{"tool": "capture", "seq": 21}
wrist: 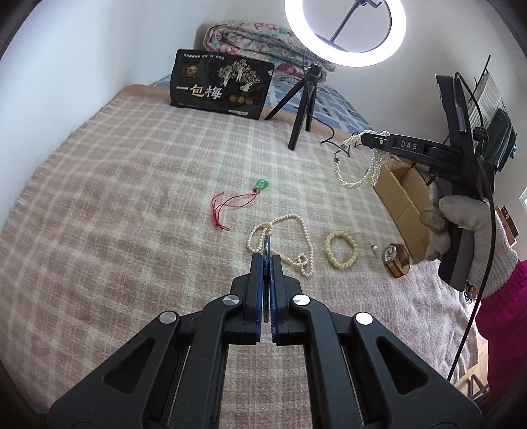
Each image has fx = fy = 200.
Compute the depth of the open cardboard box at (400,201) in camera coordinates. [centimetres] 33.9 centimeters
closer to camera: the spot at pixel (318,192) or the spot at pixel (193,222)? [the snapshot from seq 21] the spot at pixel (193,222)
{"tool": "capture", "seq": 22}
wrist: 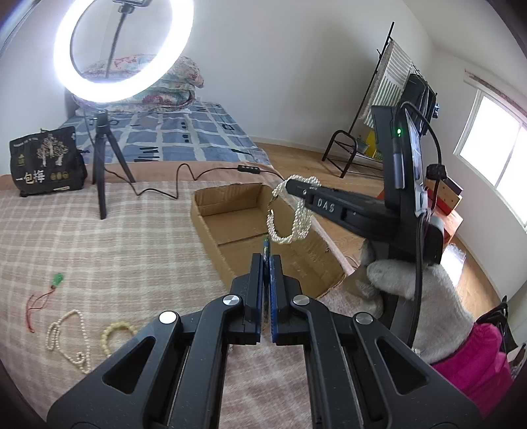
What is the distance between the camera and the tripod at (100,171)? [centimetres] 28.7 centimeters
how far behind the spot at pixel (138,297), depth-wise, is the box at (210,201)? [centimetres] 15.8 centimeters
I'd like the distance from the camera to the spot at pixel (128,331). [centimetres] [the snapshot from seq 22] 18.1 centimeters
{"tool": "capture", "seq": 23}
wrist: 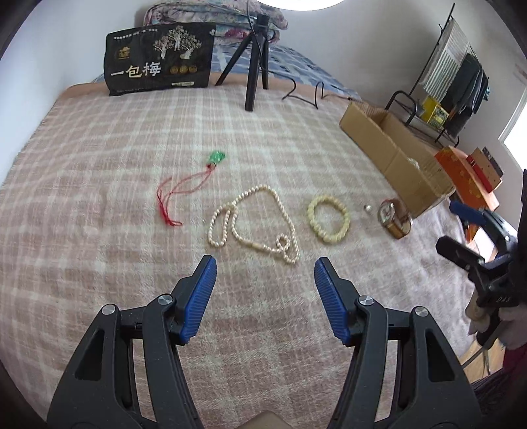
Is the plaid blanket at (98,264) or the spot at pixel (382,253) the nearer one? the plaid blanket at (98,264)
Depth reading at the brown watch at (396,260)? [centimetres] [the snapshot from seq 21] 28.1 centimeters
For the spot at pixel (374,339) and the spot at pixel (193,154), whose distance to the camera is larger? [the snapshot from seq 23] the spot at pixel (193,154)
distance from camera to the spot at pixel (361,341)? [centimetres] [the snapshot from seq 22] 5.3 centimeters
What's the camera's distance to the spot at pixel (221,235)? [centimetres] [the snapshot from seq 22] 36.2 centimeters
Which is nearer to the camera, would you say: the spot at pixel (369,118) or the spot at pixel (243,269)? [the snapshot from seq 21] the spot at pixel (243,269)
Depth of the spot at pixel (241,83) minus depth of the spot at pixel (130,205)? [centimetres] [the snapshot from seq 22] 104.6 centimeters
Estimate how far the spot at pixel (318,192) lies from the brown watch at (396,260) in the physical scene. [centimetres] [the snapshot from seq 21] 18.6 centimeters
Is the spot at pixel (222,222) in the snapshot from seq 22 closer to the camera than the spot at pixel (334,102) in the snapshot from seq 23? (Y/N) Y
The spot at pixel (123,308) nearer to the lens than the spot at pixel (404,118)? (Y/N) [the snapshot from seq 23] Y
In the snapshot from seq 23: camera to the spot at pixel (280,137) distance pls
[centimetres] 30.1 centimeters
